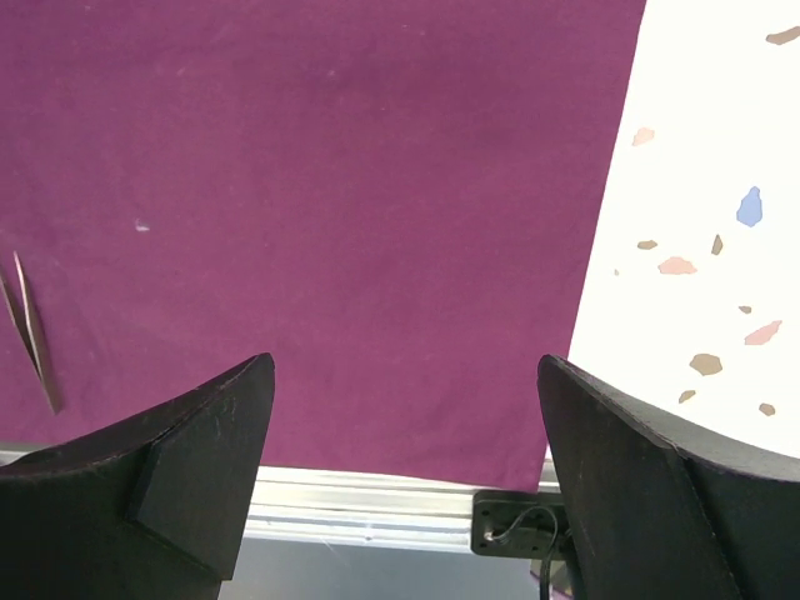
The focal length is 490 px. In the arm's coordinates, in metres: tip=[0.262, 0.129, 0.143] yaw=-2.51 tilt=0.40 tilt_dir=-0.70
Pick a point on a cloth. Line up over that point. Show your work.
Cloth: pixel (375, 189)
Going straight down, the gripper lands at: (432, 227)
Error right in the picture ≈ -0.030 m
Error up in the picture ≈ 0.020 m
Picture right, in the arm's axes = (cos(yaw), sin(yaw)) = (cos(-2.51), sin(-2.51)) = (-0.807, -0.590)
Picture up, in the arm's axes = (-sin(yaw), cos(yaw)) = (0.590, -0.807)
Move = error right × picture right + error up × picture up = -0.030 × (-0.807, -0.590) + 0.020 × (0.590, -0.807) = (0.036, 0.002) m
New position = tip + move = (0.262, 0.129) + (0.036, 0.002) = (0.298, 0.131) m
Distance to move = √(0.036² + 0.002²) = 0.036 m
Lined up before the move (within 0.02 m)? 0.036 ≥ 0.02, so no
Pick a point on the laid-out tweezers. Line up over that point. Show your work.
Laid-out tweezers: pixel (31, 333)
Going straight down, the gripper lands at: (432, 227)
Error right in the picture ≈ -0.267 m
Error up in the picture ≈ -0.080 m
Picture right, in the arm's axes = (cos(yaw), sin(yaw)) = (cos(-2.51), sin(-2.51)) = (-0.807, -0.590)
Picture up, in the arm's axes = (-sin(yaw), cos(yaw)) = (0.590, -0.807)
Move = error right × picture right + error up × picture up = -0.267 × (-0.807, -0.590) + (-0.080) × (0.590, -0.807) = (0.168, 0.222) m
New position = tip + move = (0.262, 0.129) + (0.168, 0.222) = (0.430, 0.351) m
Distance to move = √(0.168² + 0.222²) = 0.278 m
Lined up before the move (within 0.02 m)? 0.278 ≥ 0.02, so no
